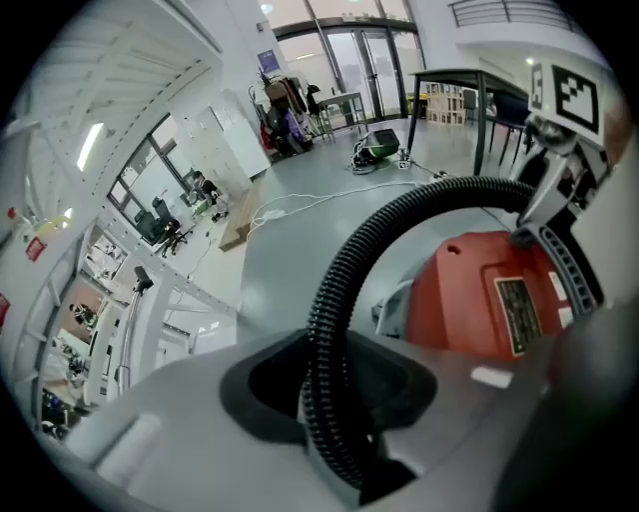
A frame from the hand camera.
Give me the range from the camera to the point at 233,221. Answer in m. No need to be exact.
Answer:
Approx. 1.8 metres.
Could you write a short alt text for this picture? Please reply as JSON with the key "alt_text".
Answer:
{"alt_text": "Fisheye view of a bright indoor workspace, with a black corrugated hose arching across the foreground beside a red casing."}
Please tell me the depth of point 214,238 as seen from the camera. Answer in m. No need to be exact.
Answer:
Approx. 2.1 metres.
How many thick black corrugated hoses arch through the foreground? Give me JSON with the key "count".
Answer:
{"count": 1}
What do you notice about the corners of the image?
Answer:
They're dark, as with a fisheye lens.
